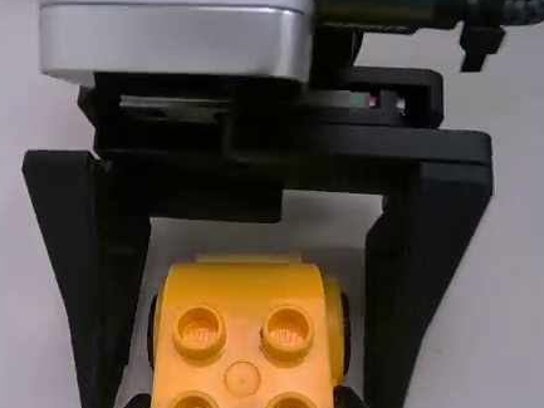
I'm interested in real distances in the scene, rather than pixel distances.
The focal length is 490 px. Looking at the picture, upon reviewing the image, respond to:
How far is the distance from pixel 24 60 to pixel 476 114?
0.877 feet

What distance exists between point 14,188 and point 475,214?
19.8 centimetres

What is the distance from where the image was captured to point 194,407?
0.081m

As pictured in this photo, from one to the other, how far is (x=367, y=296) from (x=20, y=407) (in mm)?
121

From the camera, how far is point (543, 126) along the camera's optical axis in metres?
0.255

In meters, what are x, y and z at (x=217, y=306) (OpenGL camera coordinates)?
(-0.010, -0.020, -0.093)

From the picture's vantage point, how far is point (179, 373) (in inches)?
3.35

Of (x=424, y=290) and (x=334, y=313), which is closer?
(x=334, y=313)

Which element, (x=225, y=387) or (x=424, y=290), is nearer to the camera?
(x=225, y=387)

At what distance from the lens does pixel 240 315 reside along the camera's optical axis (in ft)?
0.302

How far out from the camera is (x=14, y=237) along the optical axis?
0.664ft

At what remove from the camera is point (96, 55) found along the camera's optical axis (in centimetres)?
7.7

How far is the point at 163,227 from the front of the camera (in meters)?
0.207

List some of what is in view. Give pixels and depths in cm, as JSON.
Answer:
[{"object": "studded block", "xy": [243, 374], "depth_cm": 8.5}]

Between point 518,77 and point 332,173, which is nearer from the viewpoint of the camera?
point 332,173

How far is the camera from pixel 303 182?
14.7 centimetres

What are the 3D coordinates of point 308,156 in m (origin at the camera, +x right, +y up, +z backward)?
(0.009, 0.012, -0.129)

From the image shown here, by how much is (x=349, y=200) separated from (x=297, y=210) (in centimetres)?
2.4
